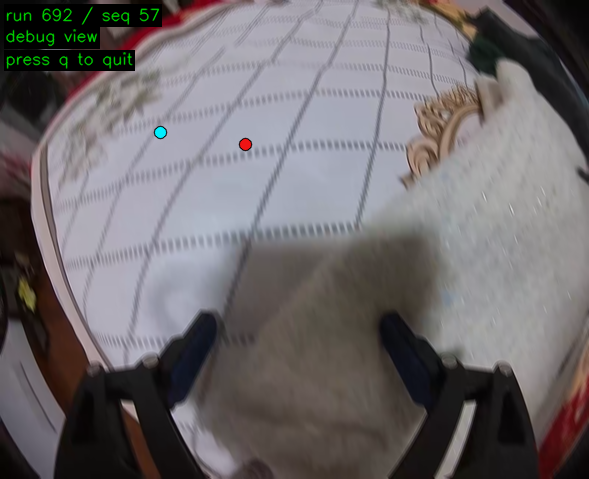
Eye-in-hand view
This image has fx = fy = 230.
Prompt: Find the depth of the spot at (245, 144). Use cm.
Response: Roughly 13.4 centimetres.

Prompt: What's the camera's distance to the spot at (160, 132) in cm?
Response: Roughly 13.7 centimetres.

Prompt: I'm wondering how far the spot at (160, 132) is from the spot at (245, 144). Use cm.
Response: Roughly 7.6 centimetres.

